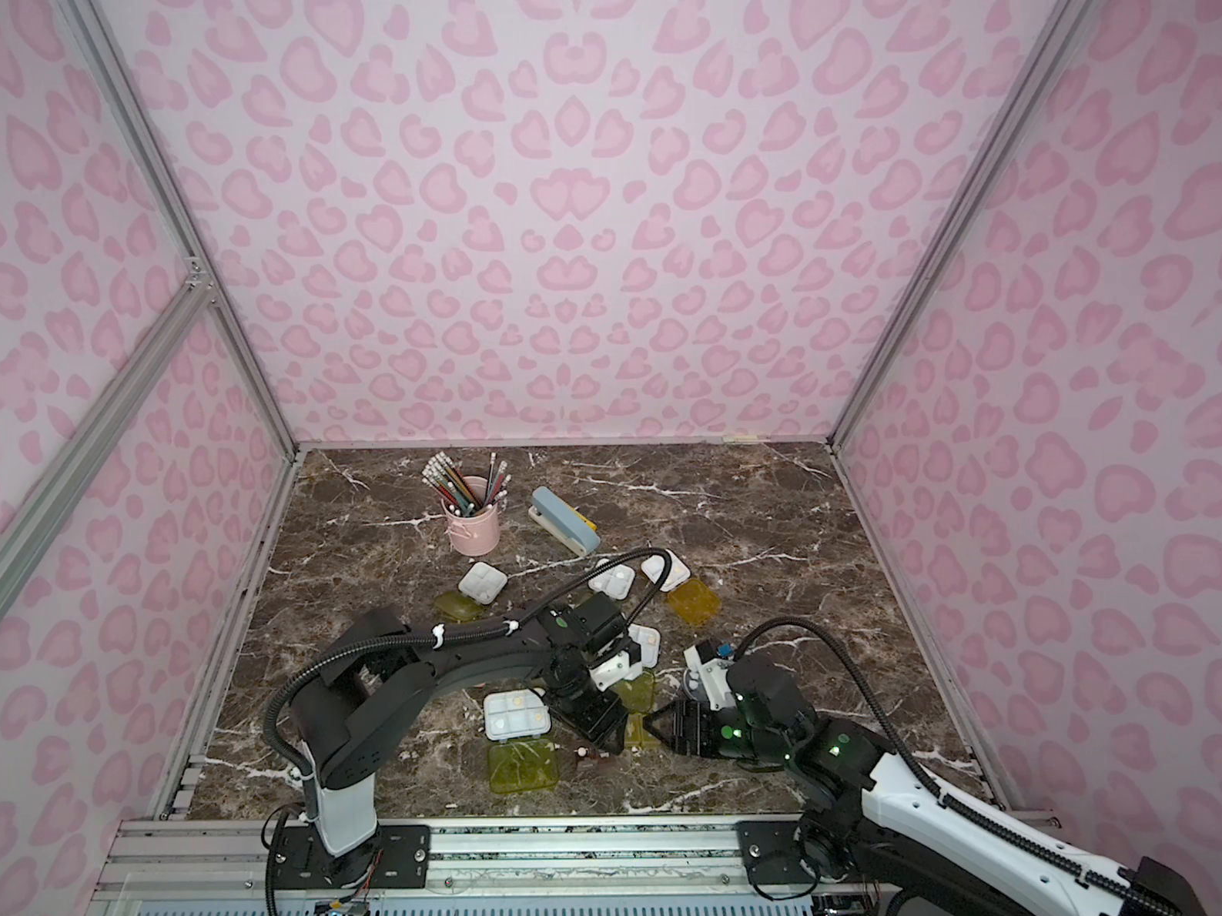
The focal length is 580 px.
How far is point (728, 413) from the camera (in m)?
1.220
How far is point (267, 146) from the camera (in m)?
0.834
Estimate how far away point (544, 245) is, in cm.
95.1
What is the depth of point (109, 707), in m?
0.768
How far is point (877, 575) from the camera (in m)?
1.022
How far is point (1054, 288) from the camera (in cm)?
76.7
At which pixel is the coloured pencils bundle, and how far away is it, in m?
(463, 498), 1.021 m
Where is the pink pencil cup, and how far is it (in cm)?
(474, 524), 98.8 cm
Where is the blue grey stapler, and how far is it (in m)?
(559, 516), 1.052 m
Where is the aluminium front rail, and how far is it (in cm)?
(655, 872), 73.9 cm
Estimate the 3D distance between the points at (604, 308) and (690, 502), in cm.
40.7
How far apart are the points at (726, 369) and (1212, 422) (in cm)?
65.2
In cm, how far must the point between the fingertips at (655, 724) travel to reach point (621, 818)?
13.2
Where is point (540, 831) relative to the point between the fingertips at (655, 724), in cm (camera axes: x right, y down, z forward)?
-16.1, 13.5, -2.5
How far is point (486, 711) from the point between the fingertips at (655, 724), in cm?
25.0
